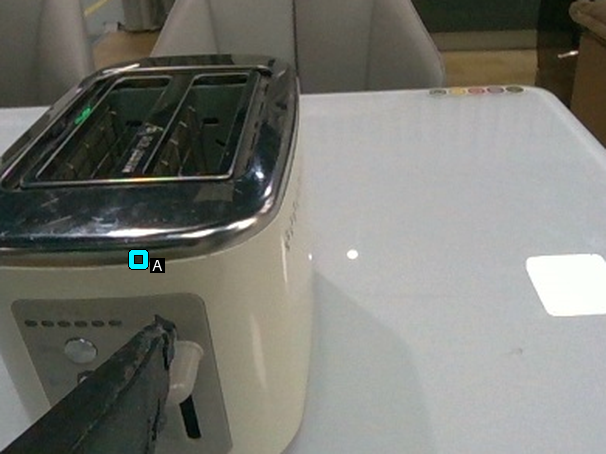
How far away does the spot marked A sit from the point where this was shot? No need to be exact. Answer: 250mm.
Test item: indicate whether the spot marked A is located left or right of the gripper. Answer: Pretty sure it's left.
